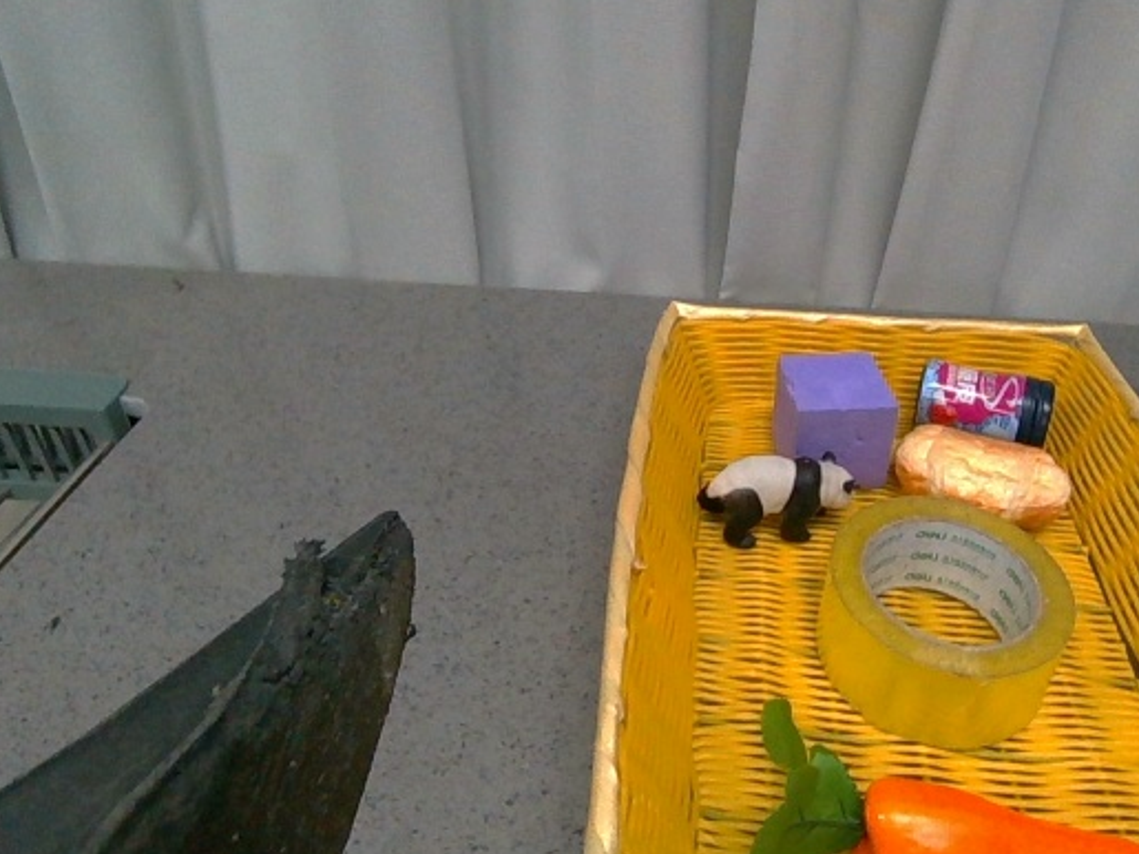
Not the length, the width: how wide is the tape seen at (936, 671)? [cm] Roughly 10.4 cm.
Which is the more faraway one, the grey vent seen at (40, 439) or the tape seen at (936, 671)? The grey vent.
